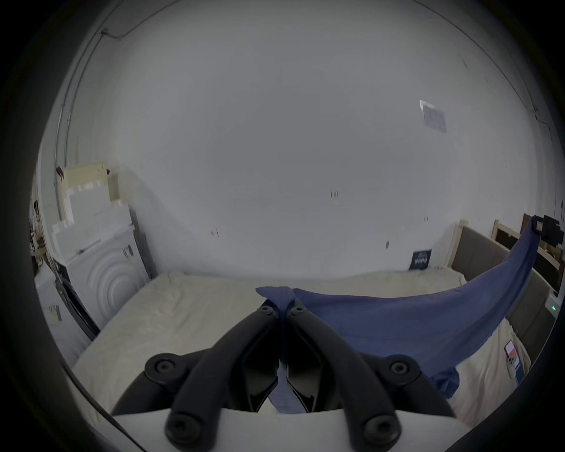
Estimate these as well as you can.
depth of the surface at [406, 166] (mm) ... 690
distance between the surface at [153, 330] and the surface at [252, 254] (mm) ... 650
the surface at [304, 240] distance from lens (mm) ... 864
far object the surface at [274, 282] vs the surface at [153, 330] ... surface at [274, 282]
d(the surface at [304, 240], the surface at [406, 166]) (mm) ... 690
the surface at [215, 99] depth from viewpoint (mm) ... 657
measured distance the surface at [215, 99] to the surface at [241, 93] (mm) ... 141
